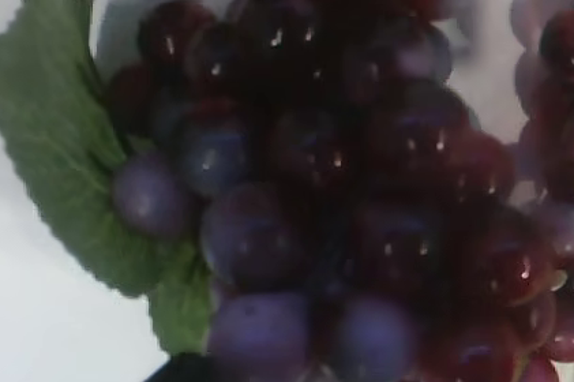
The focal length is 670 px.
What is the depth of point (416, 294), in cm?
11.5
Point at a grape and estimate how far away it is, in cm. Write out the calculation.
Location: (259, 332)
Edges: (207, 349), (308, 349)
Apparent size = 308 - 207 = 101 px
Physical size ≈ 1.6 cm
Depth = focal length · physical size / apparent size = 670 · 1.6 / 101 = 10.6 cm
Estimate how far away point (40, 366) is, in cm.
18.7
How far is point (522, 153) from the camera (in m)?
0.192
